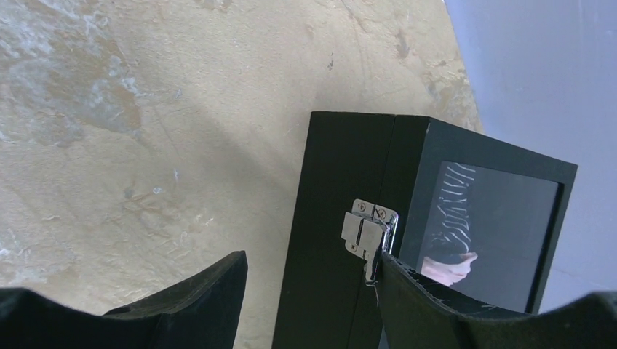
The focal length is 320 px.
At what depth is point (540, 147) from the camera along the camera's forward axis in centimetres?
36.1

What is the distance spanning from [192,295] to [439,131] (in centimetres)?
12.9

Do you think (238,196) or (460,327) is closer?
(460,327)

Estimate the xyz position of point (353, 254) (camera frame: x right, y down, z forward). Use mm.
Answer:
(23, 43, 179)

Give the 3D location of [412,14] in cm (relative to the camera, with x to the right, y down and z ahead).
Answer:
(8.3, -13.8, 26.4)

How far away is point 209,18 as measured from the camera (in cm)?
17.4

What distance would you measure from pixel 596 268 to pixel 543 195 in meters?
0.285

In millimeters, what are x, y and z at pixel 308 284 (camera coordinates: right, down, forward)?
(-4, 72, 215)

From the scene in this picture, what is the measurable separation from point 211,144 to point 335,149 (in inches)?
2.97

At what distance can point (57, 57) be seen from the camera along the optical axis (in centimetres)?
14.0

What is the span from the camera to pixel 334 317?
19.4cm

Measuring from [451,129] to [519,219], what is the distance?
17.9cm

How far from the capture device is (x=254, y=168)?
20.8 centimetres

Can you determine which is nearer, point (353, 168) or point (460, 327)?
point (460, 327)

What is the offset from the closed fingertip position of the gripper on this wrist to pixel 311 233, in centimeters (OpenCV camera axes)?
(0.0, 0.2, 6.8)

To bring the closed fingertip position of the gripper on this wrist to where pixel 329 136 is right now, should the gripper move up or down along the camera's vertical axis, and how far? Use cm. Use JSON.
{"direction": "up", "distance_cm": 6.3}

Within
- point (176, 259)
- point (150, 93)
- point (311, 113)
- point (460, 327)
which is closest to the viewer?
point (460, 327)

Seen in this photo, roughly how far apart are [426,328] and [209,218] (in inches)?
5.92

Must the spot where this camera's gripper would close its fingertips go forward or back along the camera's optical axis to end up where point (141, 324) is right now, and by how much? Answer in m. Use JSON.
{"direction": "back", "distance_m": 0.091}

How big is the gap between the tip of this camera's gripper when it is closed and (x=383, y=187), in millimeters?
54

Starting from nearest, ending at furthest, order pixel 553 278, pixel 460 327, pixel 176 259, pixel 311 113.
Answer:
pixel 460 327 < pixel 176 259 < pixel 311 113 < pixel 553 278

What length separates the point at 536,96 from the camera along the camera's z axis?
322 mm

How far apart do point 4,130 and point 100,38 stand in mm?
58

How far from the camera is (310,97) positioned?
222mm

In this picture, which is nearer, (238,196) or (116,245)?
(116,245)

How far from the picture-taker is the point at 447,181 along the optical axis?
0.784 ft

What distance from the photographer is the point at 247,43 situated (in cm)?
18.9
